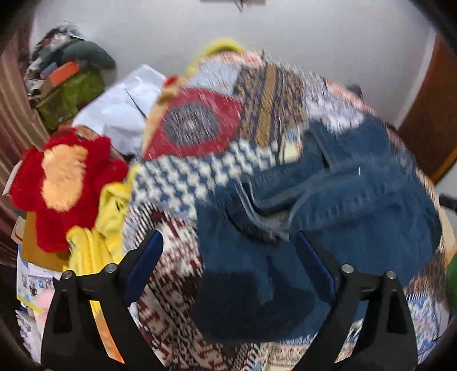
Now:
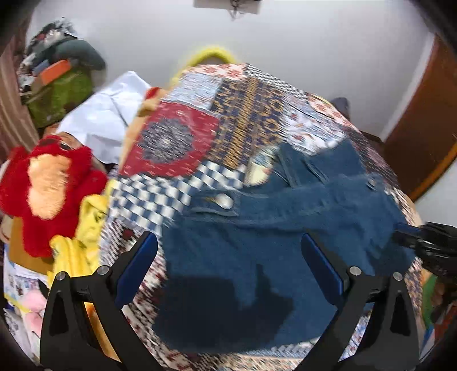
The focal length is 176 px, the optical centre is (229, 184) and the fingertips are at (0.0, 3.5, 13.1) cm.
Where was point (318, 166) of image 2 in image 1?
[347, 144]
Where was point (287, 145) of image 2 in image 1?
[316, 123]
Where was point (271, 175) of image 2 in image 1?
[305, 151]
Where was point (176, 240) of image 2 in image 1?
[212, 222]
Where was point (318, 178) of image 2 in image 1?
[349, 156]
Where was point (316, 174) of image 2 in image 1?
[346, 152]
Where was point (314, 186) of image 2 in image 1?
[347, 161]
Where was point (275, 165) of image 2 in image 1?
[305, 142]
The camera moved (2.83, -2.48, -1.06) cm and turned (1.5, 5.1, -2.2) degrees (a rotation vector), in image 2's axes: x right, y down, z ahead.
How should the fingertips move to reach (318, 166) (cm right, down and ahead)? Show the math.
Same point in image 1: (347, 144)
Lens distortion: too large to triangulate
Estimated depth: about 27.1 cm
Right of the camera: about 15.2 cm
Down from the camera: about -2.9 cm
Offset = (right, down, depth) - fingertips = (15.2, -2.9, 27.1) - (0.0, 3.5, 13.1) = (15.2, -6.4, 14.0) cm
If I closed now, would that point be between the fingertips? no
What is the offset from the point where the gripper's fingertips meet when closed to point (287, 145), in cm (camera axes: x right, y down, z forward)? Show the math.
Same point in image 1: (316, 123)
Lens distortion: too large to triangulate
Estimated depth: about 26.3 cm
Right of the camera: about 9.2 cm
Down from the camera: about -6.1 cm
Offset = (right, down, depth) - fingertips = (9.2, -6.1, 26.3) - (0.0, 3.5, 13.1) = (9.2, -9.6, 13.2) cm
If I closed now, would that point be between the fingertips? no
